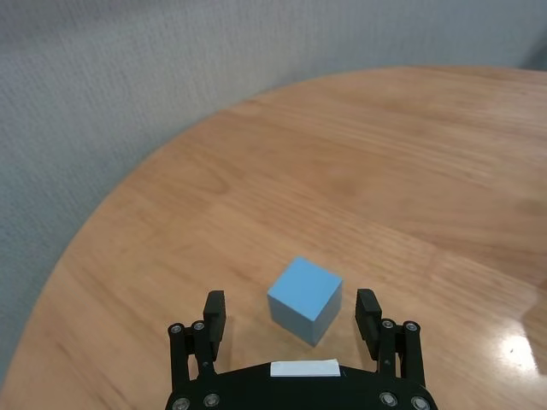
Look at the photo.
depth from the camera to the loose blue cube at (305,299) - 172 millimeters
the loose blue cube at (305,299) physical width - 40 millimeters
